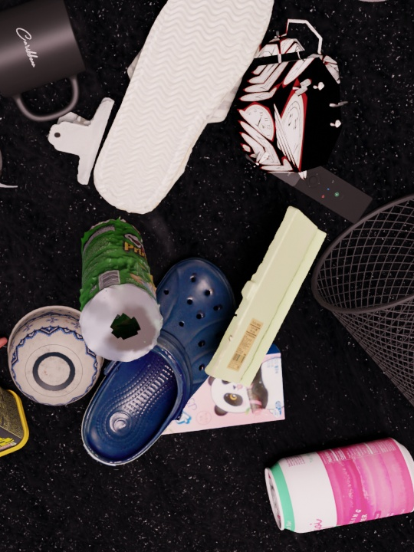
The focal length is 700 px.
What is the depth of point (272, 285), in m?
0.717
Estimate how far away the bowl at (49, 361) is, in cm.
80.4
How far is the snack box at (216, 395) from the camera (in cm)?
83.6
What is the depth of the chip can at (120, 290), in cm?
69.3
